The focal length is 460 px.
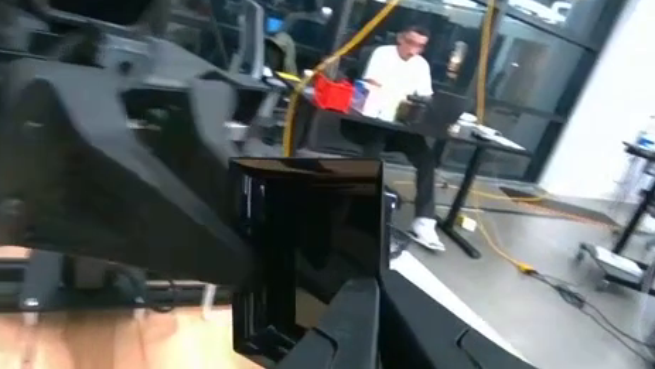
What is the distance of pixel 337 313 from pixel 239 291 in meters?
0.07

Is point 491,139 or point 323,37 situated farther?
point 323,37

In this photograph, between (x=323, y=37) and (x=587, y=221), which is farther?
(x=587, y=221)

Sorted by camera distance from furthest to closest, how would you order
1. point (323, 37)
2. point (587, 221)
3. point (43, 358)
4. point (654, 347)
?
point (587, 221) → point (323, 37) → point (654, 347) → point (43, 358)

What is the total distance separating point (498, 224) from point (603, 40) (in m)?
2.41

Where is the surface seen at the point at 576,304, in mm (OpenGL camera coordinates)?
(1599, -771, -2856)

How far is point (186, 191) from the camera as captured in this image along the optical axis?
0.464 ft

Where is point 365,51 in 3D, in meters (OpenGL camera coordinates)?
(0.297, 1.019, -3.576)

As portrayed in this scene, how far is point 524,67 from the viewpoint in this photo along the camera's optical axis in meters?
4.55

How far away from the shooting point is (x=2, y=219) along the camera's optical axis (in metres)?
0.13

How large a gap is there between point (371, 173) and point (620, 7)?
18.390ft

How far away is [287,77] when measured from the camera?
2916mm

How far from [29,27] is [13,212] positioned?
0.07m

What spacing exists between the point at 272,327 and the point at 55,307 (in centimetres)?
44.6

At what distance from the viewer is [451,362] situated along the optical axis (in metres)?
0.06

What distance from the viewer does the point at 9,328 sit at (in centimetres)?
46.3

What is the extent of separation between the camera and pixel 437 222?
341.1 centimetres

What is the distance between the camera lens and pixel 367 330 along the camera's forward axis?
0.07 meters

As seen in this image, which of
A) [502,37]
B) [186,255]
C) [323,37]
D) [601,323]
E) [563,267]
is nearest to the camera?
[186,255]

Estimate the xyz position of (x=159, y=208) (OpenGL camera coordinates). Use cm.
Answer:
(-4.9, -0.7, -13.5)

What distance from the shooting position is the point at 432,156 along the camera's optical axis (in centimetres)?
303.1

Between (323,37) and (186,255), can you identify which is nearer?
(186,255)

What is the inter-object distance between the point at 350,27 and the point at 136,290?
11.312 feet
